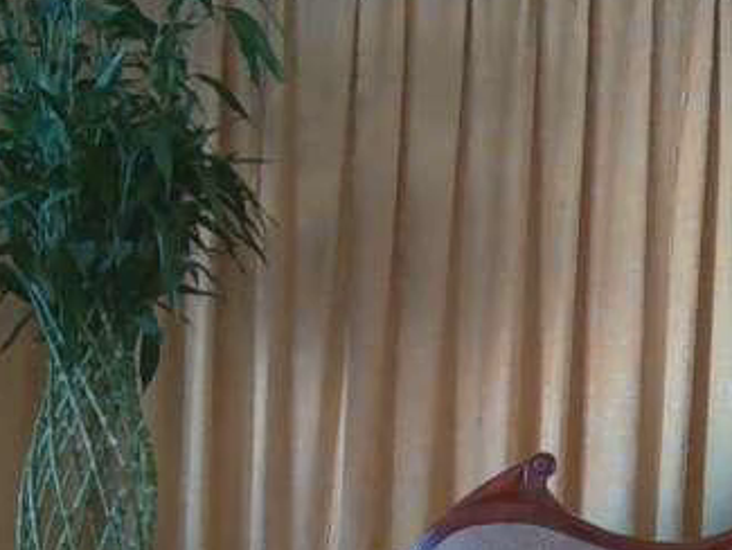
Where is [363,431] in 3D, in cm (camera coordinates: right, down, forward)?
(-0.6, 46.5, 262.0)

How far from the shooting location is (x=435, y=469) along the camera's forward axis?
256.8 cm

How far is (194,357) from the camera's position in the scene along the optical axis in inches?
107.15

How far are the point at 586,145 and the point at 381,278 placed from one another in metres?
0.706

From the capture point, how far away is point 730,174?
247.1 centimetres

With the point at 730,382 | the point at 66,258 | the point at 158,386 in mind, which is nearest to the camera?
the point at 66,258

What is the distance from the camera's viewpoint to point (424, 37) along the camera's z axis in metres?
2.694

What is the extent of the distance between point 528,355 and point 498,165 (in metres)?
0.555

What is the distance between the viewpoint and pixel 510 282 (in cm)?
256.5

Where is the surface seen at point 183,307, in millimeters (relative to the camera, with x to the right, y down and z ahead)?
(-534, 102, 2693)

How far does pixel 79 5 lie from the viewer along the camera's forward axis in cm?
209.3

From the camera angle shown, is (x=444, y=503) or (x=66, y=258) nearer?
(x=66, y=258)

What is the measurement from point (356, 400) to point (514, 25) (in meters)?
1.179

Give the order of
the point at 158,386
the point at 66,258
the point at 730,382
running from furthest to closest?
1. the point at 158,386
2. the point at 730,382
3. the point at 66,258

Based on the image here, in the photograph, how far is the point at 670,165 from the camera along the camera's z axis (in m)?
2.512

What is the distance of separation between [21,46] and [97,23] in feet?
0.680

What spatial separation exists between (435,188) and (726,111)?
850 mm

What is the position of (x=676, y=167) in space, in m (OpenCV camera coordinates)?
(0.882, -0.304, 2.504)

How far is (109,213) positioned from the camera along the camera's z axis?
78.86 inches

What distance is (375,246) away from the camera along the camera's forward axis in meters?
2.662

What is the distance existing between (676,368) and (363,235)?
986mm

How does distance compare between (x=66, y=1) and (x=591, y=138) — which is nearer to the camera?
(x=66, y=1)
